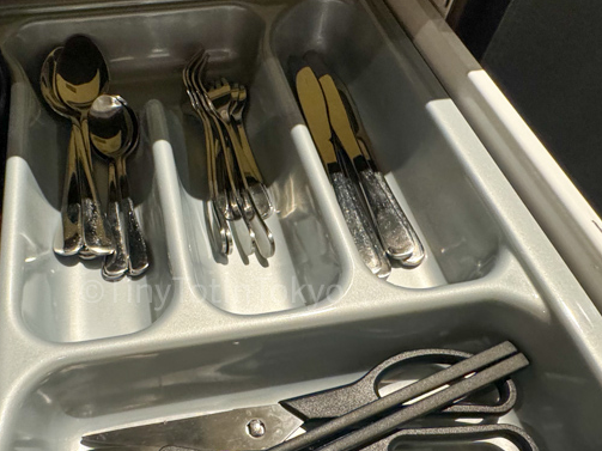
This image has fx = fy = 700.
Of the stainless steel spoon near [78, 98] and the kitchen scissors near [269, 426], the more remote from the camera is the stainless steel spoon.
